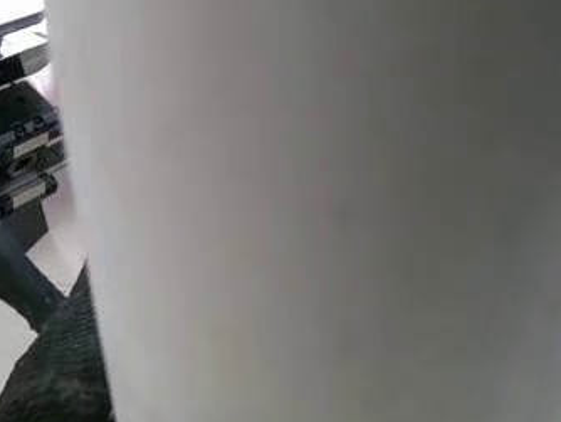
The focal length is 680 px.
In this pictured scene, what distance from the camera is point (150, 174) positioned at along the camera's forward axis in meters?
0.055

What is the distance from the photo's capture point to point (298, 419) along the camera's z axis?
0.200 feet

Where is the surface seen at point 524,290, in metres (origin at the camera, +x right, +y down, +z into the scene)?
(0.019, 0.006, 0.054)

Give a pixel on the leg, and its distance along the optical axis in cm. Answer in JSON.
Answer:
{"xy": [388, 160], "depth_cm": 5.0}

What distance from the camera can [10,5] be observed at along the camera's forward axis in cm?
25.4

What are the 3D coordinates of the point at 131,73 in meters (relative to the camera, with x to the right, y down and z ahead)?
(-0.012, -0.011, 0.052)

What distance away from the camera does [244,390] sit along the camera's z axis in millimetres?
61

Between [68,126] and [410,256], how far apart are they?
0.105 ft

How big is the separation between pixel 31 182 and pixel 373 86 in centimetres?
26.6

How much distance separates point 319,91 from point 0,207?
25.6cm

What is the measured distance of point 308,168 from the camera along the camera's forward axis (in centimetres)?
5.1

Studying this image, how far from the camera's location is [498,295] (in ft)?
0.179

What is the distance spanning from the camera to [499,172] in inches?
1.96

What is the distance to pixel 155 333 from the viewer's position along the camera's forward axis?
0.204 ft
